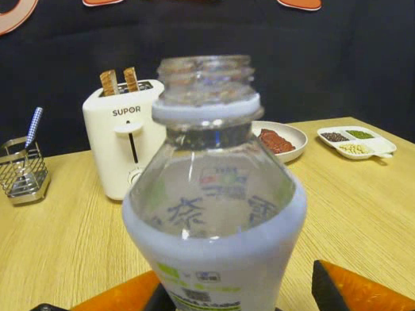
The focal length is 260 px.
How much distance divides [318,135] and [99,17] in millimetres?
610

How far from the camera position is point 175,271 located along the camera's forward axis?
0.077 meters

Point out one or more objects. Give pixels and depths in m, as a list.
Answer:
- bottle (214, 214): 0.074 m

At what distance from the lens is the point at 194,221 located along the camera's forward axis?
7.4cm

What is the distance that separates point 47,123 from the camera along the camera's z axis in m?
0.558

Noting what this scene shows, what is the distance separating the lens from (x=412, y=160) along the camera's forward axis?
1.469 feet

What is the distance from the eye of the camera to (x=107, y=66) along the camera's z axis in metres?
0.542

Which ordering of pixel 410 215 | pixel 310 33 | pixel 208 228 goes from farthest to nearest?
pixel 310 33, pixel 410 215, pixel 208 228

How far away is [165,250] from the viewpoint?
0.074 metres

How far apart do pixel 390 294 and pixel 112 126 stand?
0.319 metres

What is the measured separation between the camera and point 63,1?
43.6 centimetres

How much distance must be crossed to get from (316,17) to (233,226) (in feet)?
2.552

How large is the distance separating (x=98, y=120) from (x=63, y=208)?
18.0 centimetres

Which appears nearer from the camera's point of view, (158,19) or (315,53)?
(158,19)

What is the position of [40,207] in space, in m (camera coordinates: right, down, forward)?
(-0.277, 0.093, 0.355)

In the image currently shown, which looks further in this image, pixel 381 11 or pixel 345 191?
pixel 381 11

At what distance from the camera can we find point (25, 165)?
0.368 metres

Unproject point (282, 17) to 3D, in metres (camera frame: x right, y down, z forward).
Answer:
(0.186, -0.428, 0.587)
